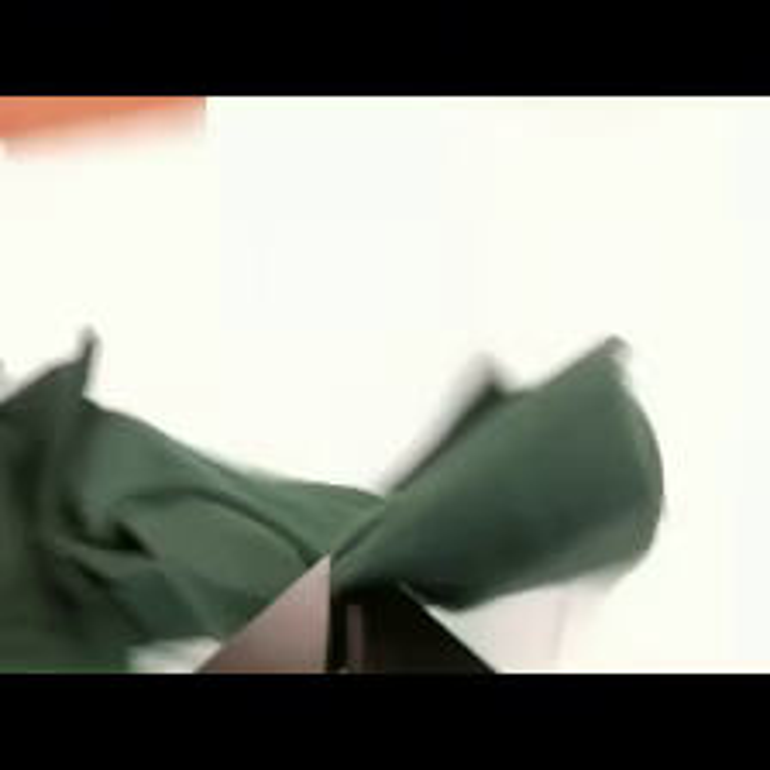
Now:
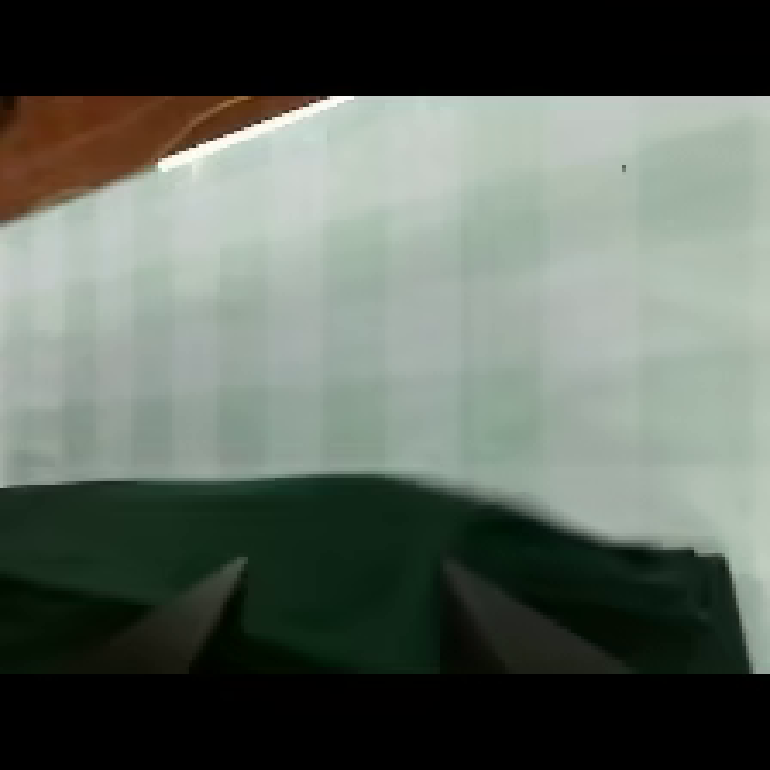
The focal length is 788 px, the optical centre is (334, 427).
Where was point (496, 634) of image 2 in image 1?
on the gripper
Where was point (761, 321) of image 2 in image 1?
out of view
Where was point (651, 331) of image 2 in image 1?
out of view
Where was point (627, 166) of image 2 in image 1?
out of view
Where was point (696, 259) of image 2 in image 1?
out of view
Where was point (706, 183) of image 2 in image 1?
out of view
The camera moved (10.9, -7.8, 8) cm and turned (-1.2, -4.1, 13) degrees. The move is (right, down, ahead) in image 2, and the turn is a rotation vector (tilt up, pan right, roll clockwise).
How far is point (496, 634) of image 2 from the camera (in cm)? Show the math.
Match in image 1: it moves with the camera, so can't triangulate
Estimated depth ≈ 14.8 cm
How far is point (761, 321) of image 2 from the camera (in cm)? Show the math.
Match in image 1: out of view, so can't triangulate
Estimated depth ≈ 27.2 cm
